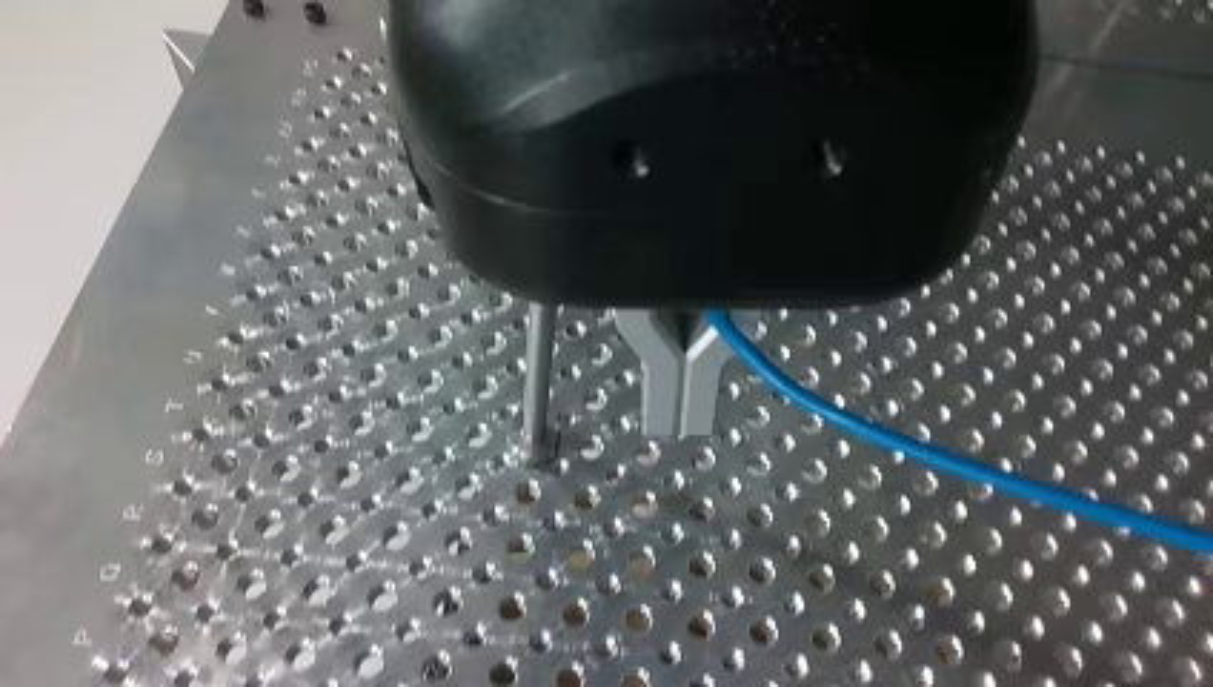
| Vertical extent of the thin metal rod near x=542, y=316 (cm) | 8.0 |
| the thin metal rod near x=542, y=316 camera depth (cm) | 24.1 |
